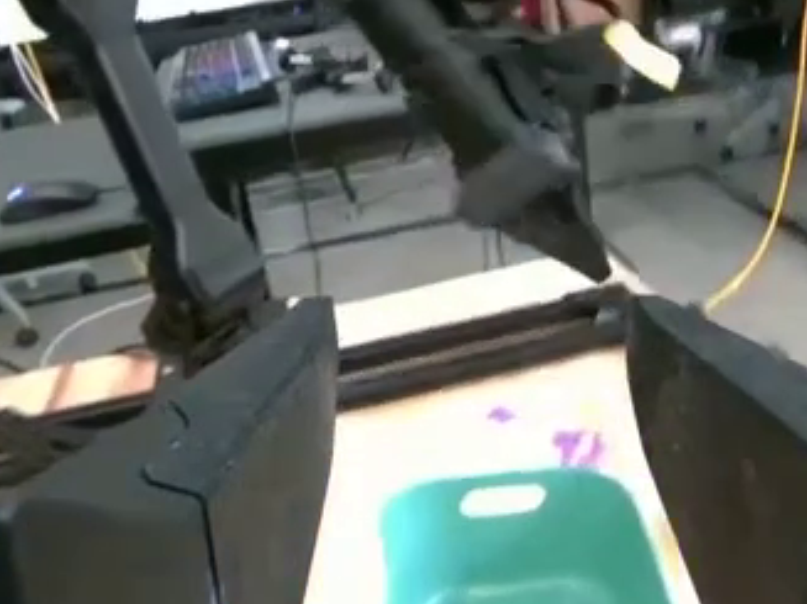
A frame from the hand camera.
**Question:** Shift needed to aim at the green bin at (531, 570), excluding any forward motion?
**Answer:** 57 mm right / 322 mm down

